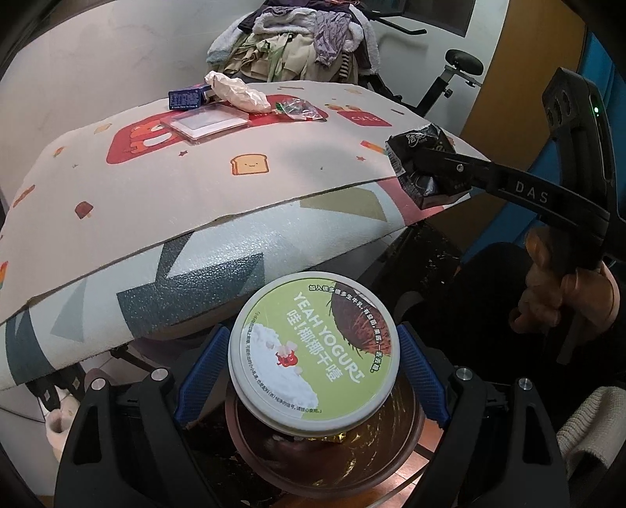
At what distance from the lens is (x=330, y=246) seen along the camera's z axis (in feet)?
0.664

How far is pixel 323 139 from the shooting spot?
307 millimetres

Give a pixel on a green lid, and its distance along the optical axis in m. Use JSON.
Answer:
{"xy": [313, 352], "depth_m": 0.102}

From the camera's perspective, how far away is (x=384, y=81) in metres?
1.199

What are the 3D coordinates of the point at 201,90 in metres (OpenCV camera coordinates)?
(-0.191, -0.294, 0.308)

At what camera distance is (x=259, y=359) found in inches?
3.85

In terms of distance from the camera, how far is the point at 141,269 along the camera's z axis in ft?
0.491

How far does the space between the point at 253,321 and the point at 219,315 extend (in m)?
0.073

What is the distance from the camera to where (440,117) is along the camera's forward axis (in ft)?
3.668

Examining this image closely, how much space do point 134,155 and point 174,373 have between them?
1.009 feet

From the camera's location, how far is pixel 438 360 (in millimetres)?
80

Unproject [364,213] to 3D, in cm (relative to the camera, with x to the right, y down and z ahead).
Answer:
(5.2, -4.6, 22.8)

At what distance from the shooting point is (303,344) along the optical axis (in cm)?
10.4

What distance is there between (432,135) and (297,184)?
0.136 m

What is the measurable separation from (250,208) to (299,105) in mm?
255

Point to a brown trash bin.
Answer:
(325,465)

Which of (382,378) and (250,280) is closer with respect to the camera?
(382,378)

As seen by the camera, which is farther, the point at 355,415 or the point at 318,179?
the point at 318,179

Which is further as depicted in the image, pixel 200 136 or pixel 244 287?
pixel 200 136
